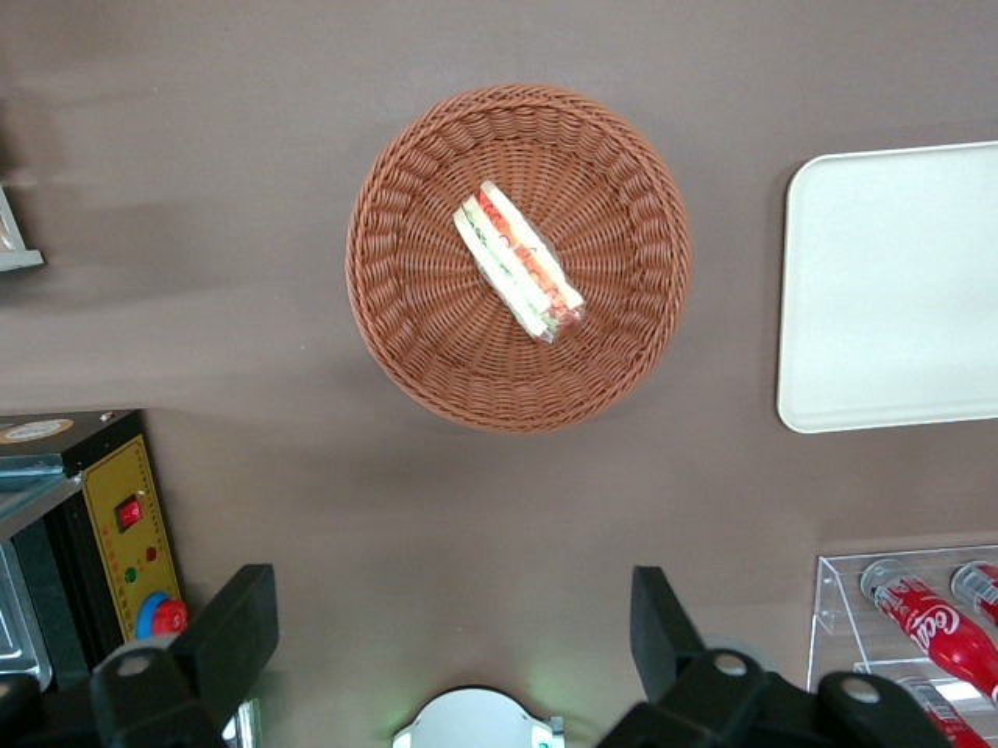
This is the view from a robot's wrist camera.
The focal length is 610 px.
> Distance and direction, both horizontal and vertical, from the gripper's aim to the basket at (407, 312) (inches)?
2.9 in left and 1.9 in up in the tool frame.
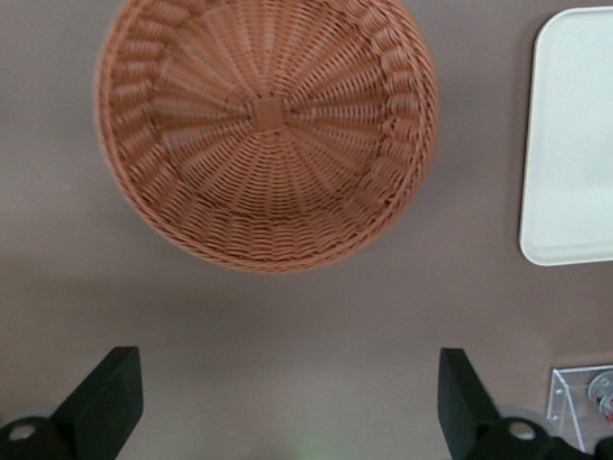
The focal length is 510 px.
> Distance and direction, both horizontal and vertical, from the gripper's aim to the reddish-brown wicker basket at (267, 98) (inches)?
1.8 in left and 3.5 in up in the tool frame.
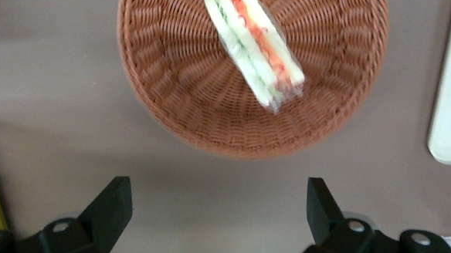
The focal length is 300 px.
> Distance and direction, both horizontal and vertical, from the gripper's aim to the sandwich (inches)?
0.9 in right and 2.6 in up in the tool frame.
